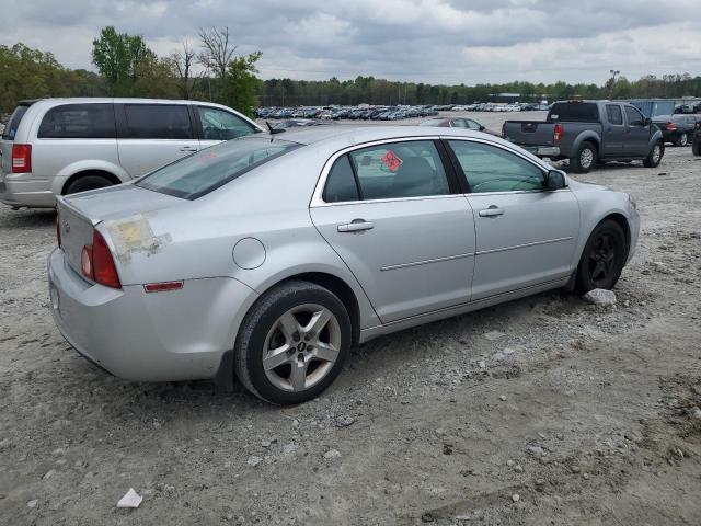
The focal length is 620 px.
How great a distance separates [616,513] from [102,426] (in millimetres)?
2626

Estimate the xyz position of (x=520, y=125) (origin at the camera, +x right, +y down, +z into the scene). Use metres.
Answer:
(4.26, -3.44, 15.45)

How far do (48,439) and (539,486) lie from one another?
8.22 feet

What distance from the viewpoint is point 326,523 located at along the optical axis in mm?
2639

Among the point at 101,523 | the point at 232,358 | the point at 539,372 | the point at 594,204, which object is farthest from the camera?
the point at 594,204

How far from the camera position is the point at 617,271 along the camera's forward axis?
215 inches

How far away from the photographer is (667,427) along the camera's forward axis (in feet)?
11.0

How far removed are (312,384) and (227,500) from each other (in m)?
0.95

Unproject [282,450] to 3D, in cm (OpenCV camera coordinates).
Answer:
(-35, 97, 318)

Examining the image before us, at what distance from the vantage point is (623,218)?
5.37m

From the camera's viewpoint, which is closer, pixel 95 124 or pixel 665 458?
pixel 665 458

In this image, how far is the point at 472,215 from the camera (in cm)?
419

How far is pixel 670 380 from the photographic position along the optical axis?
389 cm

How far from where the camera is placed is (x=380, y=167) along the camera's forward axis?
394 cm

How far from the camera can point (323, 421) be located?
3463 mm

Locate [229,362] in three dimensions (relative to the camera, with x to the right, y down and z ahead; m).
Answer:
(-0.64, 0.53, 3.28)

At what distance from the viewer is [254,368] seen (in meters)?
3.32

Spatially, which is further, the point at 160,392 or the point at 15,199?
the point at 15,199

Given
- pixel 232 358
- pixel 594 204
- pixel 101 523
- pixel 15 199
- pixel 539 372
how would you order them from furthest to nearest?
pixel 15 199 → pixel 594 204 → pixel 539 372 → pixel 232 358 → pixel 101 523

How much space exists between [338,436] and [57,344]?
2393mm

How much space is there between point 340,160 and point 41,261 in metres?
4.59

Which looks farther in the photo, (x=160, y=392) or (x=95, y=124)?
(x=95, y=124)

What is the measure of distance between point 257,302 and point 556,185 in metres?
2.62
